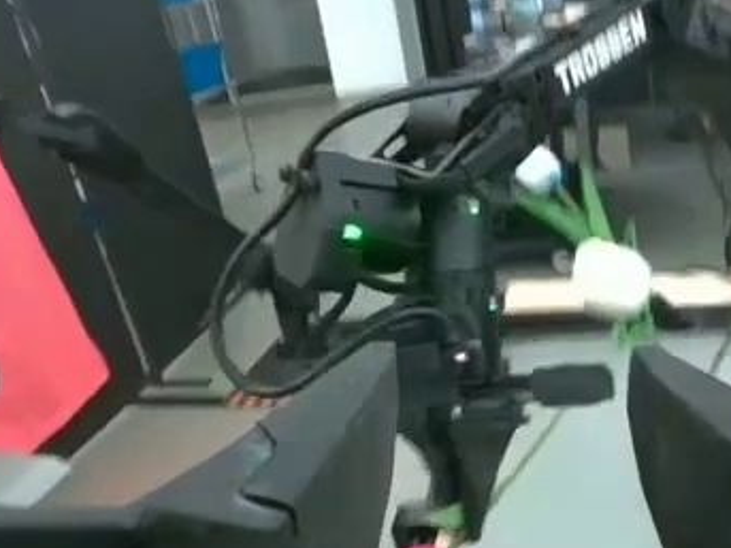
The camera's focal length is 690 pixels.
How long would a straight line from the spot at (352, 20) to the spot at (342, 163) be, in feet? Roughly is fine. 17 feet
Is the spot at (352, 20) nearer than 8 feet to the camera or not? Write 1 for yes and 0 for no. 0
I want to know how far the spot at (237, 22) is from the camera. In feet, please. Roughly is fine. 17 feet
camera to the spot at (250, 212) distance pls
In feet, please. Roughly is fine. 14 feet
